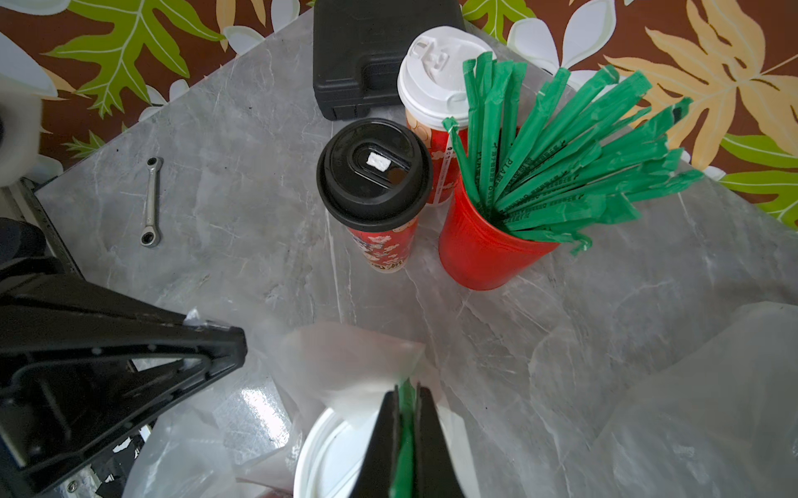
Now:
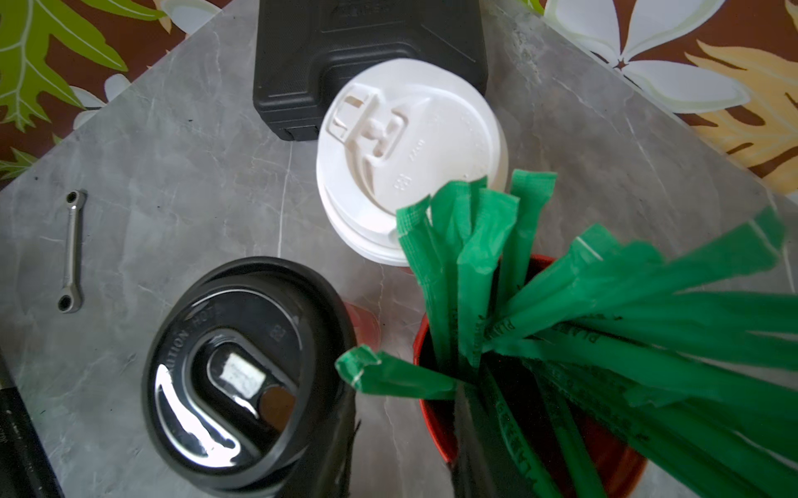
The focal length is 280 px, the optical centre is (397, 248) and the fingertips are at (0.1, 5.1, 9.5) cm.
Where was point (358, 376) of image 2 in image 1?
[451, 128]
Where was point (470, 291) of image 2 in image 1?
[491, 115]
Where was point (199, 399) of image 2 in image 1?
[357, 169]
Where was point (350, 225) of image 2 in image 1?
[423, 102]
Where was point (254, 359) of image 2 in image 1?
[384, 154]
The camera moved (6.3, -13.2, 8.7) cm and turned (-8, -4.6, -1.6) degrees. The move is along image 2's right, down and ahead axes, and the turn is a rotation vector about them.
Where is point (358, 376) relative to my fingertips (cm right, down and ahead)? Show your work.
Same point in image 1: (451, 128)
Lens distortion: small, but non-square pixels can throw off triangulation
Estimated depth ≈ 8.1 cm
Right of the camera ≈ -1.1 cm
Down from the camera ≈ 3.5 cm
Offset = (right, down, depth) − fingertips = (-1.1, 3.5, 8.1) − (0.1, 5.1, 9.5) = (-1.2, -1.6, -1.4) cm
Between the fingers? no
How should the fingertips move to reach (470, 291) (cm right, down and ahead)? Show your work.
Same point in image 1: (491, 115)
Lens distortion: small, but non-square pixels can throw off triangulation
Estimated depth ≈ 10.4 cm
Right of the camera = (x − centre x) × depth ÷ focal length = (470 − 397) × 10.4 ÷ 280 = 2.7 cm
Down from the camera = (y − centre y) × depth ÷ focal length = (291 − 248) × 10.4 ÷ 280 = 1.6 cm
Offset = (right, down, depth) − fingertips = (2.7, 1.6, 10.4) − (0.1, 5.1, 9.5) = (2.6, -3.5, 0.9) cm
Between the fingers? no
